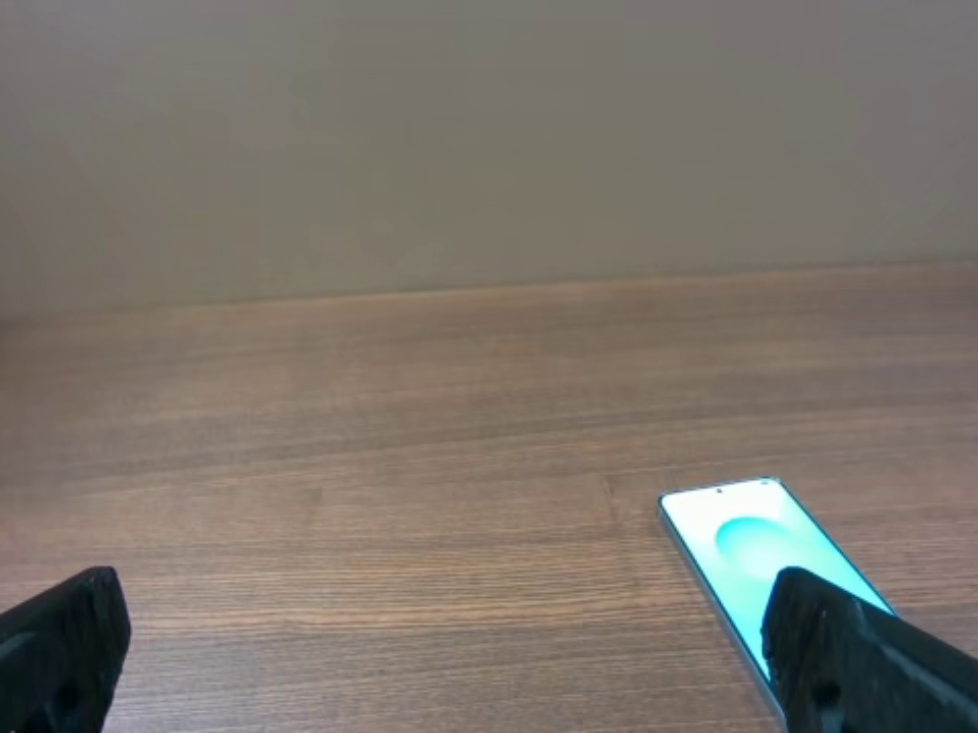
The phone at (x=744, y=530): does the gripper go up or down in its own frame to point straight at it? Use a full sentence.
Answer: In the end effector's frame, pointing straight at the phone at (x=744, y=530) requires the gripper to move down.
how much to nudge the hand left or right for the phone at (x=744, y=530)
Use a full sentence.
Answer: Laterally, the phone at (x=744, y=530) lies away from the gripper tips by 144 millimetres to the right.
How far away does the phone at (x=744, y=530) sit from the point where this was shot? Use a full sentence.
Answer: The range from the camera to the phone at (x=744, y=530) is 324 millimetres.
